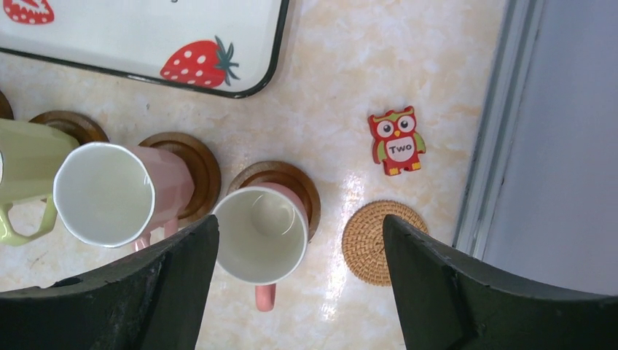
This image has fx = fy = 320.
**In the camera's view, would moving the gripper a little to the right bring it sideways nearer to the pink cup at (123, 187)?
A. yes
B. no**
B.

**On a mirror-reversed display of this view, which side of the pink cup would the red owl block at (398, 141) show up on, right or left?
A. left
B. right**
A.

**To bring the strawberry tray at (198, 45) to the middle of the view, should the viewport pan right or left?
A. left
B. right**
A.

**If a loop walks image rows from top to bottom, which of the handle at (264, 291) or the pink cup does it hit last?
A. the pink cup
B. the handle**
B.

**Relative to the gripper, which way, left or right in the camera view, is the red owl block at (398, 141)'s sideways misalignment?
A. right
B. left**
A.

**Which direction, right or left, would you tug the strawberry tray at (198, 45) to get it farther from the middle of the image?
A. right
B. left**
B.

